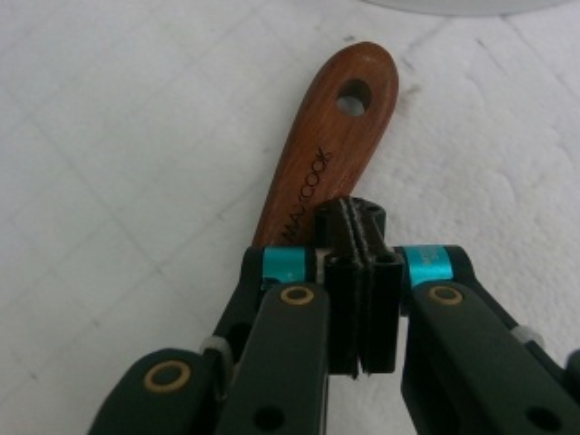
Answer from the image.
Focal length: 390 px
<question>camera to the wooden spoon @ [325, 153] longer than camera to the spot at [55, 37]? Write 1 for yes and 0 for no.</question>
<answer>0</answer>
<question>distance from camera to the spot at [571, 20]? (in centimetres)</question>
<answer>11 centimetres</answer>
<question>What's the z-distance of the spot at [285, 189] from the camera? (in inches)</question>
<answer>4 inches</answer>
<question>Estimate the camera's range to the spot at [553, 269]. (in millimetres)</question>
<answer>109 millimetres</answer>
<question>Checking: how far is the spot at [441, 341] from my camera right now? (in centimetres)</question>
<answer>6 centimetres</answer>
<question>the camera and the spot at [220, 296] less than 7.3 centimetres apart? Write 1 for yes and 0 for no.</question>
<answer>0</answer>
